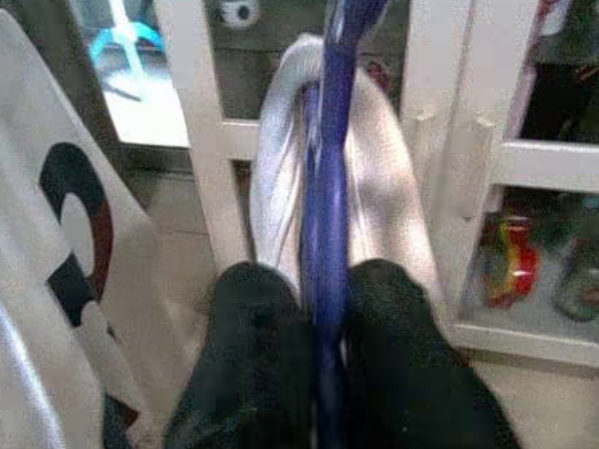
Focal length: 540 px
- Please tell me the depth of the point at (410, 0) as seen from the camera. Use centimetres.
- It's roughly 58.2 cm from the lens.
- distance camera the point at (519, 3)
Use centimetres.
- It's about 57.5 cm away.
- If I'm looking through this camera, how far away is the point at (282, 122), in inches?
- About 5.4 in from the camera.
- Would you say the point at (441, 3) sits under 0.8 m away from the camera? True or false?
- True.
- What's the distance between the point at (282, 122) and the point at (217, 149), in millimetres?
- Approximately 692 mm.
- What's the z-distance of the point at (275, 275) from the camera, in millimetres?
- Roughly 90 mm from the viewpoint.
